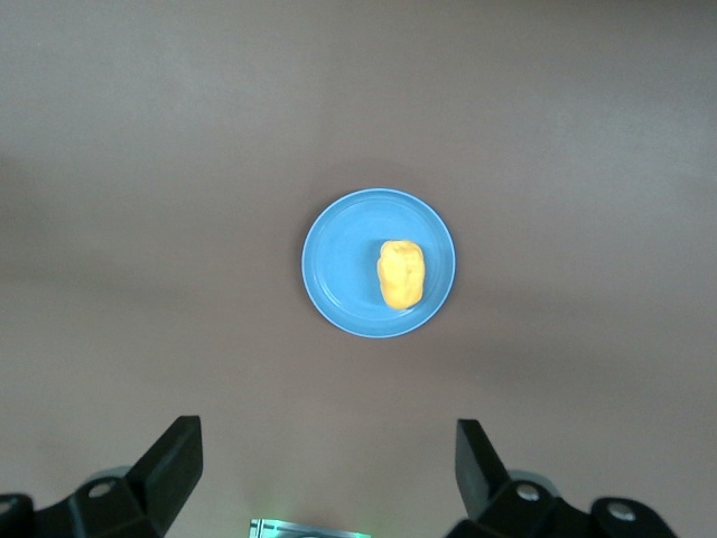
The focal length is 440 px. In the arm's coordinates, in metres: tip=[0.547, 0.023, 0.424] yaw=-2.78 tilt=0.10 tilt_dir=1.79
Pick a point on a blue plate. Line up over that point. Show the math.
Blue plate: at (347, 235)
Spot straight below the gripper: (354, 249)
Offset right in the image ~ -0.007 m
Offset up in the image ~ 0.019 m
Image right, in the arm's axes = (cos(yaw), sin(yaw)) = (cos(-2.78), sin(-2.78)) = (-0.935, -0.354)
Image up, in the arm's axes = (-sin(yaw), cos(yaw)) = (0.354, -0.935)
Move = offset right * image right + offset up * image up = -0.007 * (-0.935, -0.354) + 0.019 * (0.354, -0.935) = (0.013, -0.015) m
Goal = tip + move = (0.547, 0.023) + (0.013, -0.015) = (0.560, 0.008) m
Length of the move = sqrt(0.013**2 + (-0.015)**2) = 0.01985 m
Lined up already (within 0.02 m)? 0.01985 < 0.02, so yes
